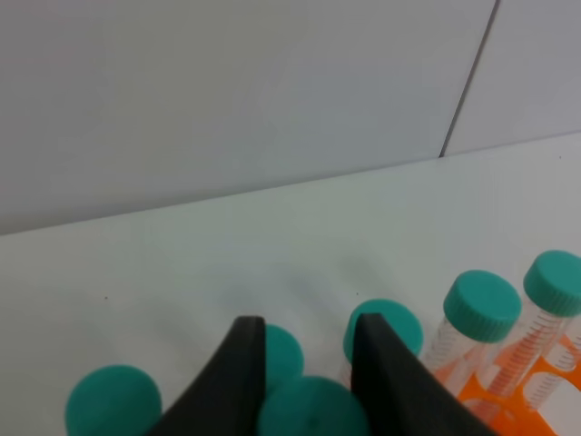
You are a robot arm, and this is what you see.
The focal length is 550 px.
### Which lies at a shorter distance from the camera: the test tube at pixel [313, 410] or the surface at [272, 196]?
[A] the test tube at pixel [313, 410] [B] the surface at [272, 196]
A

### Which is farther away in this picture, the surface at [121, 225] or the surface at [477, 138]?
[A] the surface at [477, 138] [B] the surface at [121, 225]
A

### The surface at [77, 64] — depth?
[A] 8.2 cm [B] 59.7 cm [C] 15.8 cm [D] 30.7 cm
D

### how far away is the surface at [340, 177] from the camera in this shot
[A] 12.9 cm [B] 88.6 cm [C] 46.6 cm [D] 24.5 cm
C

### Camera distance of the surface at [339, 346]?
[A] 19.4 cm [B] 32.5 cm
B

